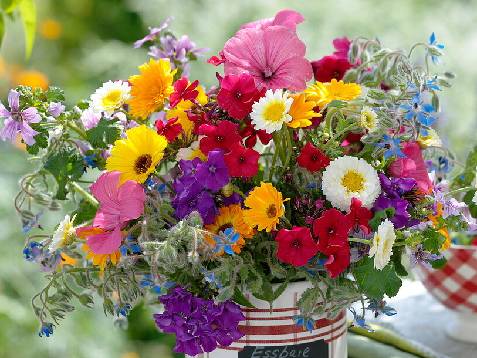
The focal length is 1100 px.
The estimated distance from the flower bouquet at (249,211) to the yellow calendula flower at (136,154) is 0.098 m.
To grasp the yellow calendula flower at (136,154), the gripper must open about 0.046 m.
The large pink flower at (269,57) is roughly 0.071 m across.
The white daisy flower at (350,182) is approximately 0.045 m in width.
